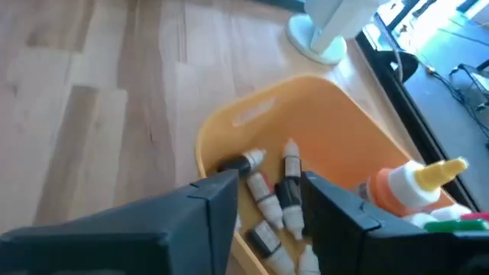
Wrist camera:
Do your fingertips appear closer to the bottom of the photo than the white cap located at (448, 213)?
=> no
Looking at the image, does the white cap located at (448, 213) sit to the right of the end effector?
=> yes
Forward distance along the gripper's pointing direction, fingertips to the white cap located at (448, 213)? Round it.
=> 3 cm
